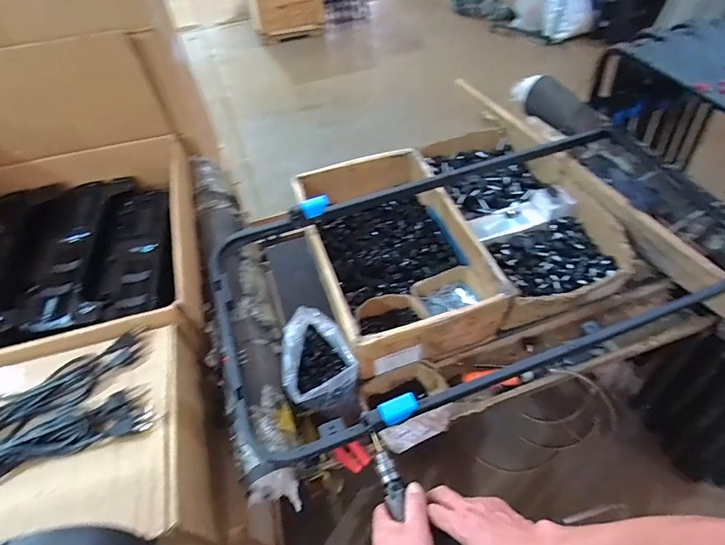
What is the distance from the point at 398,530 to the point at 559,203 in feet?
2.926

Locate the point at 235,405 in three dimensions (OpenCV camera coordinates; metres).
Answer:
(-0.211, 0.221, 0.712)

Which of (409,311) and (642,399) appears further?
(642,399)

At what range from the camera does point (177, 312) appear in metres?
0.766

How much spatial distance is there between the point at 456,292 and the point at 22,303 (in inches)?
36.69

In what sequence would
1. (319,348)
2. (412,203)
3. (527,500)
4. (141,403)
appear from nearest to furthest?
(141,403) → (319,348) → (412,203) → (527,500)

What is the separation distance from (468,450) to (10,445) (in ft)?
4.110

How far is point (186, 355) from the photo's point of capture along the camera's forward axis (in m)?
0.789

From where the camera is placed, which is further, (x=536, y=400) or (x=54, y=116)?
(x=536, y=400)

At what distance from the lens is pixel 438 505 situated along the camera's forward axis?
0.587m

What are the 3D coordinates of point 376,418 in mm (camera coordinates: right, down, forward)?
(21, 216, 637)

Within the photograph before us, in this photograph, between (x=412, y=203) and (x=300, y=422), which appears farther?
(x=412, y=203)

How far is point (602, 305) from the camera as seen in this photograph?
100.1 cm

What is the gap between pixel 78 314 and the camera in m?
0.857

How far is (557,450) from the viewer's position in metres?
1.434

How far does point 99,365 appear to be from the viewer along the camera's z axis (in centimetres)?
72.4

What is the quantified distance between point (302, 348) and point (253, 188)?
5.267 feet

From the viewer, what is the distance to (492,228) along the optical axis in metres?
1.143

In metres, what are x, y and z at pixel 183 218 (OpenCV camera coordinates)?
(-0.388, -0.117, 0.926)

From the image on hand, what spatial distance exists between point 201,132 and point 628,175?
46.78 inches

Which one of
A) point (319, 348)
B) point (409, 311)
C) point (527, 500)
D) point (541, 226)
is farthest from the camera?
point (527, 500)

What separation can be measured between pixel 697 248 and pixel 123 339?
1.148 meters

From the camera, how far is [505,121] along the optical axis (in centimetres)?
122.5
